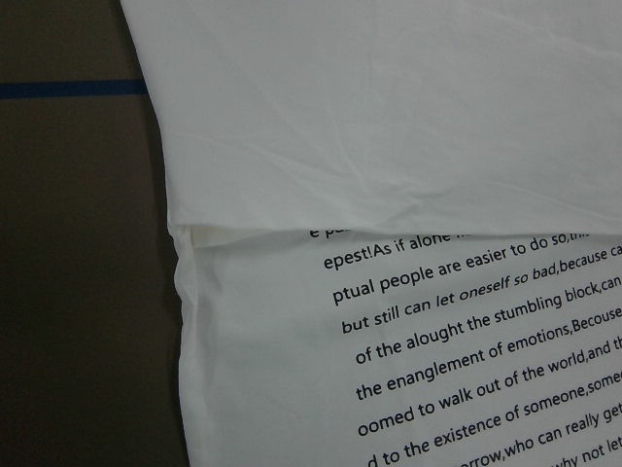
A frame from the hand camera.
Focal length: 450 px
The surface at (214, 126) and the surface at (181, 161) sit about 0.03 m from each other.
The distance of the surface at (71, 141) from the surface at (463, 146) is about 0.26 m.
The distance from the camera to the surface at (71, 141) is 0.28 m.
